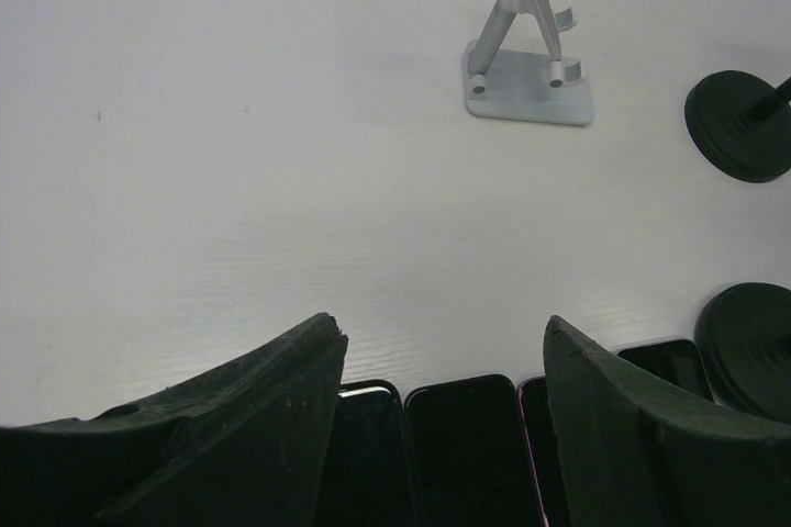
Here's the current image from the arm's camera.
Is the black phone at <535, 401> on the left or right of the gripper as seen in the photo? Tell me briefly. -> Right, I think.
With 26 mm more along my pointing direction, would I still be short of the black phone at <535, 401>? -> Yes.
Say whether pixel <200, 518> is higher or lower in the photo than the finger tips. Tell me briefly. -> Pixel <200, 518> is lower in the photo.
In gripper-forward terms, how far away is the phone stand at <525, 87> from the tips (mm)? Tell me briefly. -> That'd be 279 mm.
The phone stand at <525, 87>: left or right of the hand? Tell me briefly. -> Right for the phone stand at <525, 87>.
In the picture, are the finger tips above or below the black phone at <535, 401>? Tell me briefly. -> The finger tips appear above the black phone at <535, 401> in the picture.
